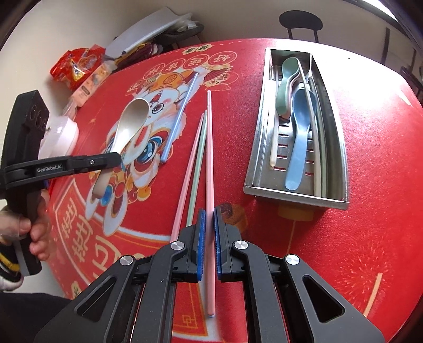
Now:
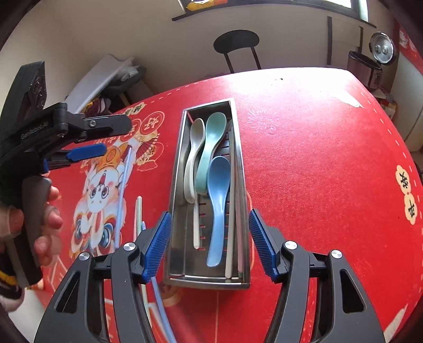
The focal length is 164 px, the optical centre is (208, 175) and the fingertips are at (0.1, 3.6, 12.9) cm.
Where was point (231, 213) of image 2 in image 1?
[322, 138]
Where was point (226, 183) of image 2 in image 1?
[310, 113]
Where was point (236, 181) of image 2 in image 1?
[322, 114]
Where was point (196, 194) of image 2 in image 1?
[286, 114]
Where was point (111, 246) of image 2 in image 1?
[154, 161]
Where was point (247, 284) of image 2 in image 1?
[347, 203]
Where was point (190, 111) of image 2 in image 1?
[273, 51]
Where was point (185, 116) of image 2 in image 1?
[269, 53]
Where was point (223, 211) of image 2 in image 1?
[306, 137]
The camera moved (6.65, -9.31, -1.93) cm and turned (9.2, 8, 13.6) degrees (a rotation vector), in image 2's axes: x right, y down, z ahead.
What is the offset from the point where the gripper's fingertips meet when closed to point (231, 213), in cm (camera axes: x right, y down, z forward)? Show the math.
In image 1: (322, 138)
Lens distortion: too large to triangulate
Depth by eye ≈ 20.2 cm
Right of the camera ≈ 2.9 cm
Down from the camera ≈ 4.9 cm
From the fingertips = (right, down, depth) - fingertips = (2.9, 4.9, 20.2) - (0.1, 3.6, 12.9) = (2.8, 1.3, 7.3) cm
Is that point where the fingertips would close? no
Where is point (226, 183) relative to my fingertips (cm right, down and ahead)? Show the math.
In image 1: (310, 113)
Lens distortion: too large to triangulate
Depth by eye ≈ 22.5 cm
Right of the camera = (x - centre x) · depth / focal length = (226 - 208) · 22.5 / 164 = 2.5 cm
Down from the camera = (y - centre y) · depth / focal length = (183 - 175) · 22.5 / 164 = 1.1 cm
From the fingertips = (right, down, depth) - fingertips = (2.5, 1.1, 22.5) - (0.1, 3.6, 12.9) = (2.4, -2.5, 9.6) cm
Is that point where the fingertips would close? no
